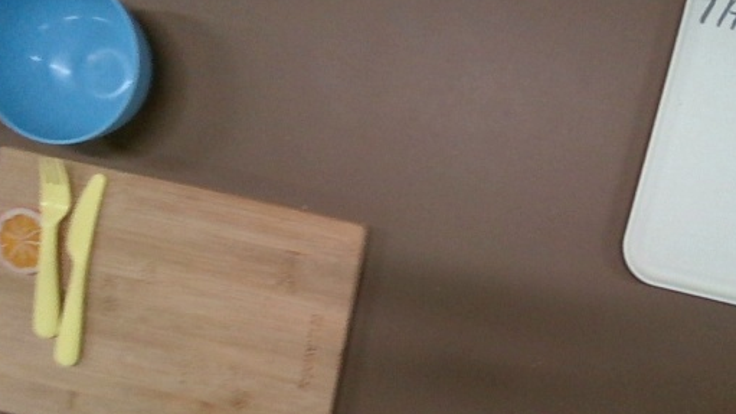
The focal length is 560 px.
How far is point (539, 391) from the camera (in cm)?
48.9
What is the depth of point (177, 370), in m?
0.49
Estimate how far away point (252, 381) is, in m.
0.49
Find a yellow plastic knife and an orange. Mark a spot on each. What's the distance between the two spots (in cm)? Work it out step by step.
Yellow plastic knife: pixel (79, 241), depth ≈ 48.2 cm
Orange: pixel (15, 232), depth ≈ 48.5 cm
Offset across the image ≈ 5.9 cm
Depth offset = 48.5 - 48.2 = 0.3 cm
Total distance = √(offset across the image² + depth offset²) = √(5.9² + 0.3²) = 5.9 cm
